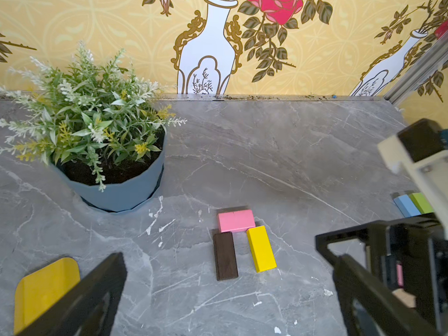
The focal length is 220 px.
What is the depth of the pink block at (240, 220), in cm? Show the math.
Real span: about 6.0 cm
Edges: (219, 223), (253, 219)
Apparent span = sqrt((253 - 219)^2 + (223 - 219)^2) = 34 px
Distance = focal length * real span / apparent span = 220 * 6.0 / 34 = 38.8 cm
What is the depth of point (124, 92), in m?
0.240
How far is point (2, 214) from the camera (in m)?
0.308
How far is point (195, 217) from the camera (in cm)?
36.6
